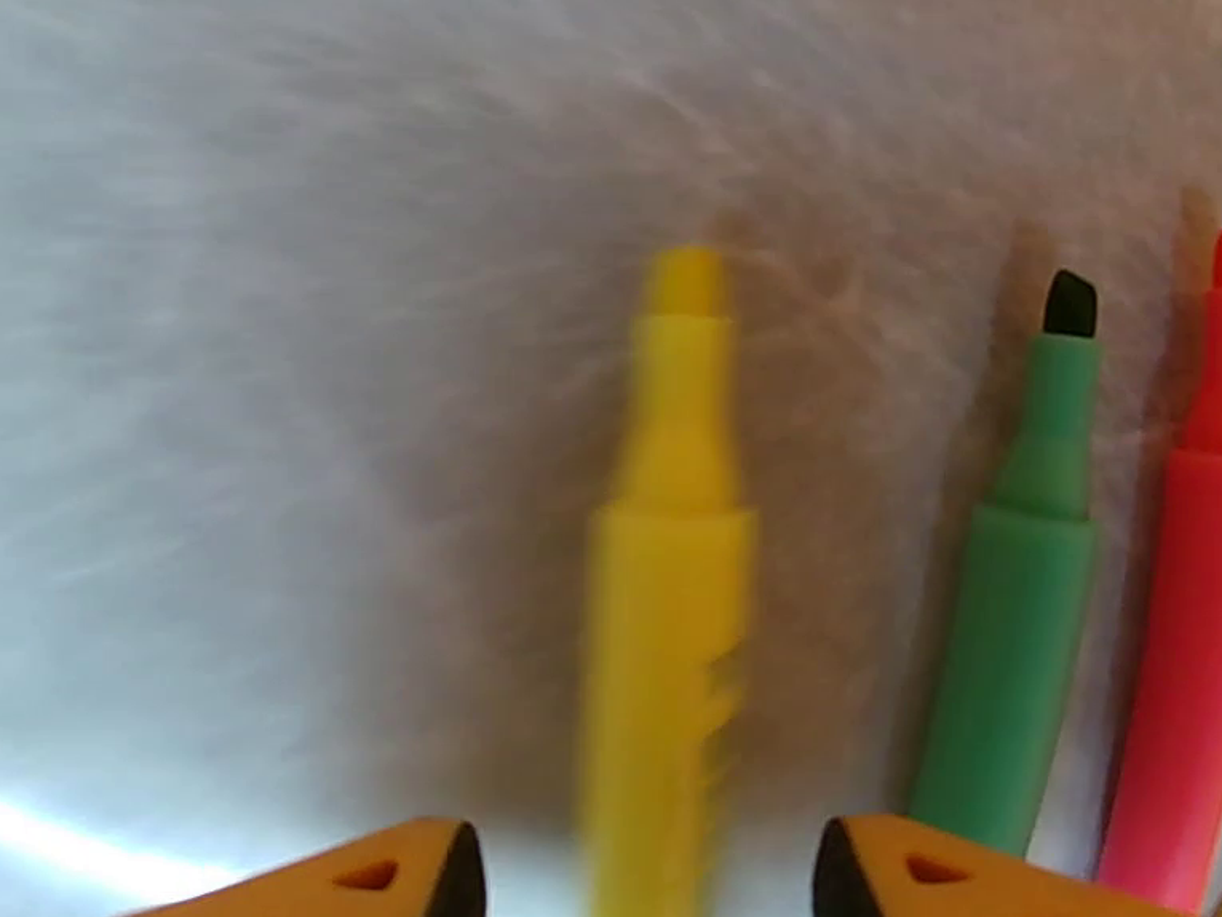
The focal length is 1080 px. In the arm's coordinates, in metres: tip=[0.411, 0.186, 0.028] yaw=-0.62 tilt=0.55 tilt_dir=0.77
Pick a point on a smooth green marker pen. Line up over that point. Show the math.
Smooth green marker pen: pixel (1000, 702)
Where the gripper would land: (632, 790)
Error right in the picture ~ 0.039 m
Error up in the picture ~ 0.007 m
Picture right, in the arm's axes = (cos(yaw), sin(yaw)) = (cos(-0.62), sin(-0.62)) = (0.814, -0.581)
Picture up, in the arm's axes = (-sin(yaw), cos(yaw)) = (0.581, 0.814)
Move = error right * picture right + error up * picture up = 0.039 * (0.814, -0.581) + 0.007 * (0.581, 0.814) = (0.036, -0.017) m
Goal = tip + move = (0.411, 0.186) + (0.036, -0.017) = (0.447, 0.169) m
Length of the move = sqrt(0.036**2 + (-0.017)**2) = 0.040 m
Lined up before moving (within 0.02 m)? 0.040 >= 0.02, so no
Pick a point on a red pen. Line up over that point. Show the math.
Red pen: pixel (1221, 515)
Where the gripper would land: (632, 790)
Error right in the picture ~ 0.068 m
Error up in the picture ~ 0.025 m
Picture right, in the arm's axes = (cos(yaw), sin(yaw)) = (cos(-0.62), sin(-0.62)) = (0.814, -0.581)
Picture up, in the arm's axes = (-sin(yaw), cos(yaw)) = (0.581, 0.814)
Move = error right * picture right + error up * picture up = 0.068 * (0.814, -0.581) + 0.025 * (0.581, 0.814) = (0.070, -0.019) m
Goal = tip + move = (0.411, 0.186) + (0.070, -0.019) = (0.481, 0.167) m
Length of the move = sqrt(0.070**2 + (-0.019)**2) = 0.073 m
Lined up before moving (within 0.02 m)? 0.073 >= 0.02, so no
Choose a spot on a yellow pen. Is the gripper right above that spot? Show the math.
Yellow pen: pixel (673, 543)
Where the gripper would land: (632, 790)
Error right in the picture ~ 0.003 m
Error up in the picture ~ 0.027 m
Picture right, in the arm's axes = (cos(yaw), sin(yaw)) = (cos(-0.62), sin(-0.62)) = (0.814, -0.581)
Picture up, in the arm's axes = (-sin(yaw), cos(yaw)) = (0.581, 0.814)
Move = error right * picture right + error up * picture up = 0.003 * (0.814, -0.581) + 0.027 * (0.581, 0.814) = (0.018, 0.020) m
Goal = tip + move = (0.411, 0.186) + (0.018, 0.020) = (0.429, 0.206) m
Length of the move = sqrt(0.018**2 + 0.020**2) = 0.027 m
Lined up (within 0.02 m)? 0.027 >= 0.02, so no
